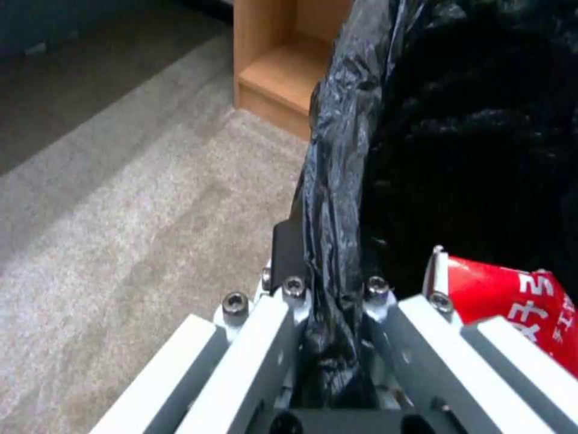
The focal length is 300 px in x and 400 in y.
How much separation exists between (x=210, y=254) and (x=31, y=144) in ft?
1.332

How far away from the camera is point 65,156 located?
55.8cm

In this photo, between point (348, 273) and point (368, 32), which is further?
point (368, 32)

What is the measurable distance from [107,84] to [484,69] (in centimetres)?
79.1

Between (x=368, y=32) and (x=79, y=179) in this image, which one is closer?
(x=368, y=32)

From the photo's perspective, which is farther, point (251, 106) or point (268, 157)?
point (251, 106)

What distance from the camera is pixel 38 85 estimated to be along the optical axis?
0.664 metres

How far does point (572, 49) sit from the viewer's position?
0.148m

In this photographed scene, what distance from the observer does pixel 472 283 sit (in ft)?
0.402

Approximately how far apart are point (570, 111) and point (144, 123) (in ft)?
2.250

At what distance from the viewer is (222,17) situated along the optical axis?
0.990 meters

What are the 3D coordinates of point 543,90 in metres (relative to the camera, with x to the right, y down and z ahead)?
(0.143, -0.053, 0.162)

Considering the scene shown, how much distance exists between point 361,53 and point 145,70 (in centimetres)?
79.9

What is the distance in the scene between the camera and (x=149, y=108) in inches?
26.61

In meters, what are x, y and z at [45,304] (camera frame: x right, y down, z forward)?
(-0.337, 0.091, 0.403)

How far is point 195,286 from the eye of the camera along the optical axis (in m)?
0.451

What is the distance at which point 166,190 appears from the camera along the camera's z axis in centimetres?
54.8
